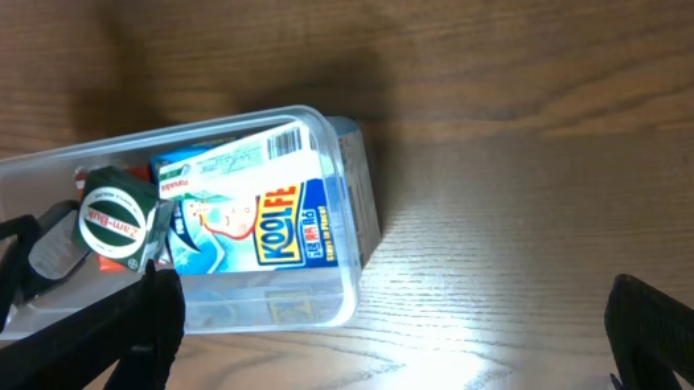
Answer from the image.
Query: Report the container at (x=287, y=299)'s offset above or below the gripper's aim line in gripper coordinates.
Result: The gripper should go 6.3 inches down.
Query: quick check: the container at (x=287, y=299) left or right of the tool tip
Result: For the container at (x=287, y=299), it's left.
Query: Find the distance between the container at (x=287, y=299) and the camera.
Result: Close to 12.5 inches.
